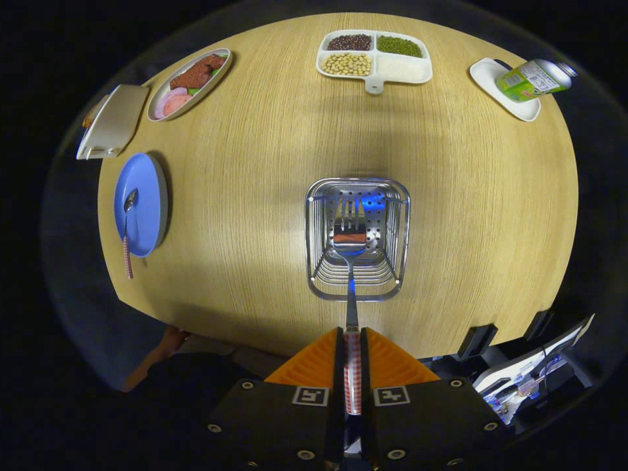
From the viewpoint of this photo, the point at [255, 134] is 24.6 cm away.
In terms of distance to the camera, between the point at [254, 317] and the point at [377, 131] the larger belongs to the point at [254, 317].
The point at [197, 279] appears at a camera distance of 32.7 cm.
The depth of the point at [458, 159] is 19.7 cm.
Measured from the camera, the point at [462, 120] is 18.1 cm away.
